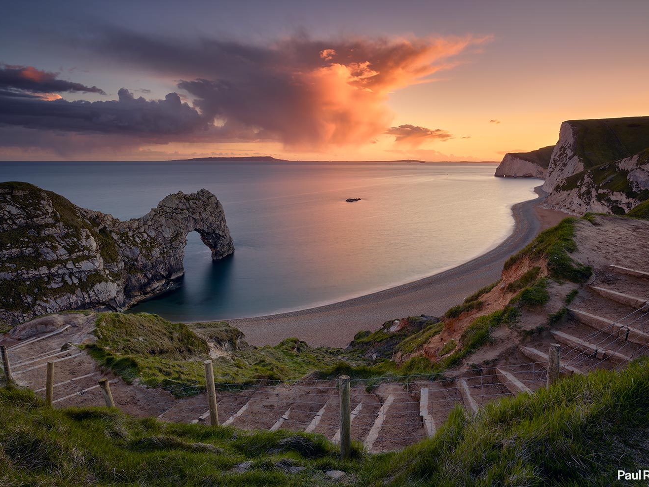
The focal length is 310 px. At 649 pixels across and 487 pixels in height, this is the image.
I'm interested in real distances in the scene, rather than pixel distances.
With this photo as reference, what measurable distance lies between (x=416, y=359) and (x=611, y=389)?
8.03m

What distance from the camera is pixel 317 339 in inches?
1142

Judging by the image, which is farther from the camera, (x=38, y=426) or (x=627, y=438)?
(x=38, y=426)

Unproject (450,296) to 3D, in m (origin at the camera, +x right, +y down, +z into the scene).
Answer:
(14.39, 6.09, 35.92)

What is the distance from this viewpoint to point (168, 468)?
516 cm

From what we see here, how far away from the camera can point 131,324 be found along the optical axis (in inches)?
635

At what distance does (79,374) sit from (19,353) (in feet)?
13.5

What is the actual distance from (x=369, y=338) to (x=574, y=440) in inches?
796

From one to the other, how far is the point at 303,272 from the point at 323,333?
2171 centimetres

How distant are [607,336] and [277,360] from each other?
52.6 ft

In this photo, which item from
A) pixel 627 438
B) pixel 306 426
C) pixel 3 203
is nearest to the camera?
pixel 627 438

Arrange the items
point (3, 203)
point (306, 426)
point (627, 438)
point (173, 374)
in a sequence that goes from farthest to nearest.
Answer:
point (3, 203) → point (173, 374) → point (306, 426) → point (627, 438)

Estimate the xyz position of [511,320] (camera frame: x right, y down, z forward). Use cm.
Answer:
(618, 257, 1036)

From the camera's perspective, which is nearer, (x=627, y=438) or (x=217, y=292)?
(x=627, y=438)

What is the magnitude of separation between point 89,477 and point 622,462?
715 cm

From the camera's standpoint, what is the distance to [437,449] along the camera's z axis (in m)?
4.65

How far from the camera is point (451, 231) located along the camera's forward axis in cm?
7485

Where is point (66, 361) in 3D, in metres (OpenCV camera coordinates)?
(-10.65, 4.91, 12.94)

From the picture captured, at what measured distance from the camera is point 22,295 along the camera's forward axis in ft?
88.6

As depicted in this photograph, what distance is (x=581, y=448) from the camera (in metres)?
3.95

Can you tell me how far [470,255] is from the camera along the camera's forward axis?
55091mm

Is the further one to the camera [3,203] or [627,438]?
[3,203]

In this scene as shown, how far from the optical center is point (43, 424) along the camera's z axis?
5.32 meters
